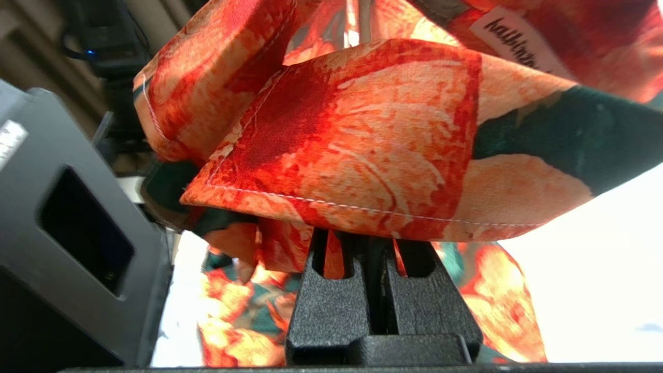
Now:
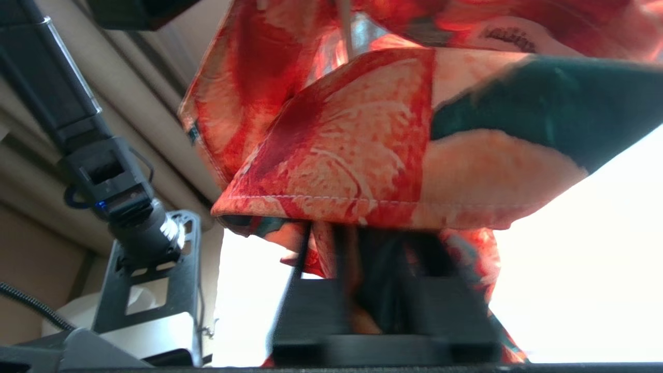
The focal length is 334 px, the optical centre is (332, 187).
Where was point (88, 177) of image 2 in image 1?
[83, 16]
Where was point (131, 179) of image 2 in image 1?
[124, 35]
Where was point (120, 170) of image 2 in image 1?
[117, 19]
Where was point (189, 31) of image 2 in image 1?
out of view
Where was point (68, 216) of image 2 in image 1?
hidden
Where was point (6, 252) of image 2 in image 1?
hidden
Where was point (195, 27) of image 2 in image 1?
out of view
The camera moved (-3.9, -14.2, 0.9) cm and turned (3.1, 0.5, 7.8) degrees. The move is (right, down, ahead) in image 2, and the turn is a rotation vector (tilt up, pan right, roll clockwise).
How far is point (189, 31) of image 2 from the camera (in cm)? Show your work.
In image 1: out of view, so can't triangulate
Depth ≈ 113.3 cm
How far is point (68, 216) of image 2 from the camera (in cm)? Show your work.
In image 1: hidden, so can't triangulate
Depth ≈ 141.1 cm
